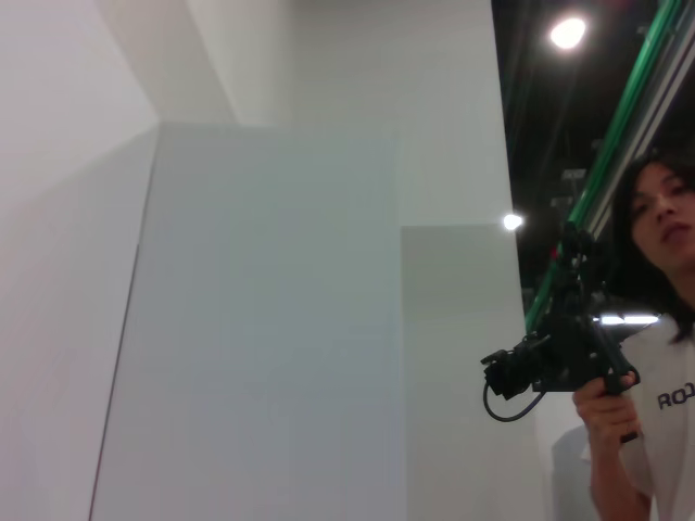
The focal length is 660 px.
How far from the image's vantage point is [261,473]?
0.846m

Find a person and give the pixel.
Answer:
(653, 330)

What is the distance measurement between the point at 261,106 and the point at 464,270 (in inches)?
31.07

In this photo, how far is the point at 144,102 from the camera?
1.044 meters

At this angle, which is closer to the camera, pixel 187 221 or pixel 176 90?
pixel 187 221

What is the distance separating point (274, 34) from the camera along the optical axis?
215.3 centimetres

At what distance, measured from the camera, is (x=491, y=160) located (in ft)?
7.320

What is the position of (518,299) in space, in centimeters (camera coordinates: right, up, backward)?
(53.8, -10.8, -200.2)

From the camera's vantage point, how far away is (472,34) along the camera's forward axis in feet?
8.193

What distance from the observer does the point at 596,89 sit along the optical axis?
169.53 inches

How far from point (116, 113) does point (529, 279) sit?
592.3 centimetres

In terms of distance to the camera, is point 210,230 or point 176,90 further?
point 176,90

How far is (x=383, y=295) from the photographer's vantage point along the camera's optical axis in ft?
3.124

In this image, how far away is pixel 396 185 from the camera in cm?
104.1

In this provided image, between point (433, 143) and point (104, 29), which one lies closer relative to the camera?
point (104, 29)

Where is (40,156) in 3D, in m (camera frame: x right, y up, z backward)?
(-0.333, 0.119, -0.744)

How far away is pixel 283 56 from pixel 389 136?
135.2cm

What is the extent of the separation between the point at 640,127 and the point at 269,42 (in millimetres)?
2166
